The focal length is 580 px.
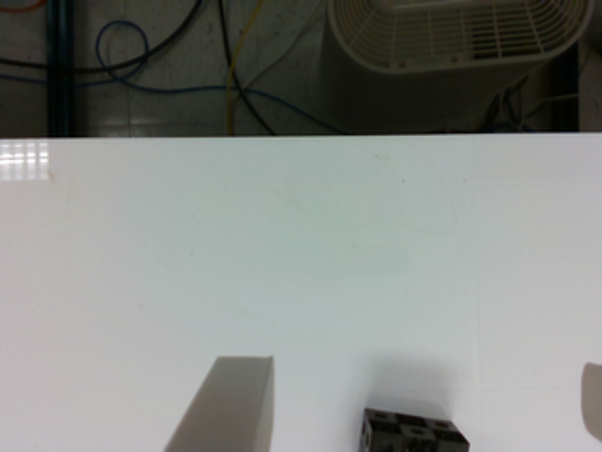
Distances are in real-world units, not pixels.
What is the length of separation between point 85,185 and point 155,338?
4.32 inches

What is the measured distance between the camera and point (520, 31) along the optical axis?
795 millimetres

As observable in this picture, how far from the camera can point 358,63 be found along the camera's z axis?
0.800 m

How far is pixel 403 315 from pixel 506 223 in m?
0.091

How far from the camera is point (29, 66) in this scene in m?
1.241

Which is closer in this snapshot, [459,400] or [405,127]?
[459,400]

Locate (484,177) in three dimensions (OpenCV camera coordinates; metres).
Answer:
(0.119, -0.031, 0.380)

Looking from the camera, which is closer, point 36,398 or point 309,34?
point 36,398

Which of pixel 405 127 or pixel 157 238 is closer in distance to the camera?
pixel 157 238

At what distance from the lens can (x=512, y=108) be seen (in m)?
1.237

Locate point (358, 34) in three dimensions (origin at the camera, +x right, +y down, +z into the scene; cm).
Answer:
(7.7, -26.2, 79.7)

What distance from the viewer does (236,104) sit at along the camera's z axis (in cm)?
123.2

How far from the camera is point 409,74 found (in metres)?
0.818

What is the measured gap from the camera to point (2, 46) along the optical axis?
124.8 centimetres

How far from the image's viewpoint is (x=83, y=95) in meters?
1.250

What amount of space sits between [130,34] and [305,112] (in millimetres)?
411

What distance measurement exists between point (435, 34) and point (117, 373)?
25.04 inches

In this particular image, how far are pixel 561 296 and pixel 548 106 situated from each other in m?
0.984

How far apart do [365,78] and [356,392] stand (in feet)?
1.889

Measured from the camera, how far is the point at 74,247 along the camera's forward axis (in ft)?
1.245

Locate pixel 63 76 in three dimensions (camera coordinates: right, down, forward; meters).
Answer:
(-0.507, -0.316, 1.234)
